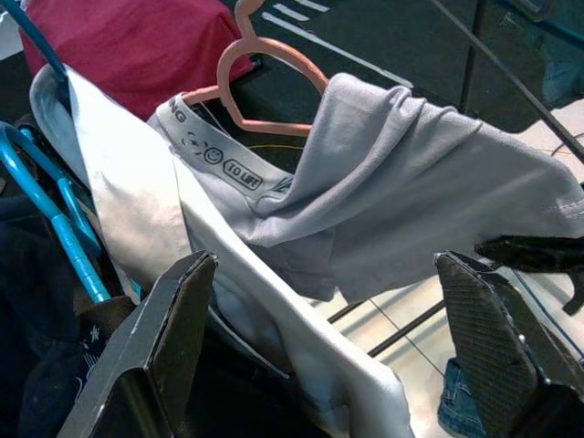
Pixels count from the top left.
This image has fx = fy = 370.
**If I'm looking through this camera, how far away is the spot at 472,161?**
23 centimeters

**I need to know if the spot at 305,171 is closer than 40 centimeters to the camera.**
yes

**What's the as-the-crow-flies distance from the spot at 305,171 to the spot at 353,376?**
14 centimeters

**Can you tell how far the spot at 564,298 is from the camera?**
85 centimeters

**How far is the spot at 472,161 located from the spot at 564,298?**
85 centimeters

